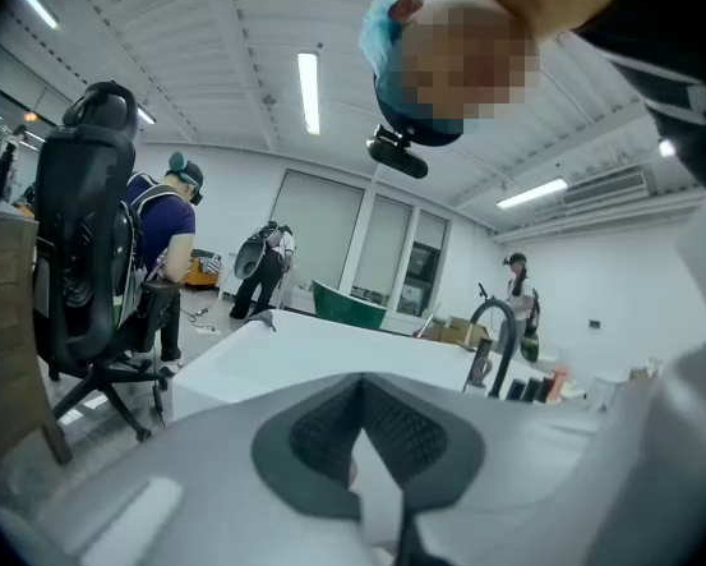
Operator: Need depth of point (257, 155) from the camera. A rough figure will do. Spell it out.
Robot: Two hundred ninety-four centimetres.
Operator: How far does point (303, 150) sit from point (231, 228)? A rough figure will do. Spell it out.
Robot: One hundred eighty-four centimetres.
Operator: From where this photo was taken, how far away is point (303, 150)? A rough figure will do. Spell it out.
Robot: Two hundred eighty-seven centimetres.
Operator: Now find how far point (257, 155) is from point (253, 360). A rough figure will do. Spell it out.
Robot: Three hundred eighty-four centimetres.
